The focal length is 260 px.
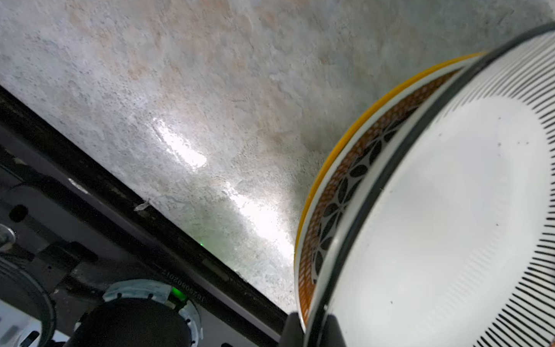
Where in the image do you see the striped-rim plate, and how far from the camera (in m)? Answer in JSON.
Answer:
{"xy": [442, 220], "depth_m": 0.141}

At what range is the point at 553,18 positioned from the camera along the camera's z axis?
138 mm

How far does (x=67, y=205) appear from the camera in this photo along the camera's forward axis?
0.158 metres

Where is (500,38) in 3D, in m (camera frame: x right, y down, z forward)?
(0.134, -0.076, 0.141)

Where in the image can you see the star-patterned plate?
(345,183)

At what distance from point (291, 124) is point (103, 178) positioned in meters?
0.113

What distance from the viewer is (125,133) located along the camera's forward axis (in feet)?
0.501

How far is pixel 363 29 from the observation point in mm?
139

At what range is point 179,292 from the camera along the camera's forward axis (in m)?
0.172

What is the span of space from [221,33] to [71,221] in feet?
0.413

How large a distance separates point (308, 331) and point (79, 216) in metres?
0.146

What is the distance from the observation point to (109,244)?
16.1 cm

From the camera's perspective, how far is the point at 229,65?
14.4 cm

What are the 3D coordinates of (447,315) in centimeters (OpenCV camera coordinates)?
(11.4, 8.9, 16.0)

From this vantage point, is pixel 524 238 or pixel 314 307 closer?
pixel 314 307

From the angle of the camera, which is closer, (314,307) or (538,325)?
(314,307)

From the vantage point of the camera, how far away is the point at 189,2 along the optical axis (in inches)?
5.32

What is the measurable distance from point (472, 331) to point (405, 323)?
0.055m

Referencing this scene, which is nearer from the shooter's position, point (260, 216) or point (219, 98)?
point (219, 98)
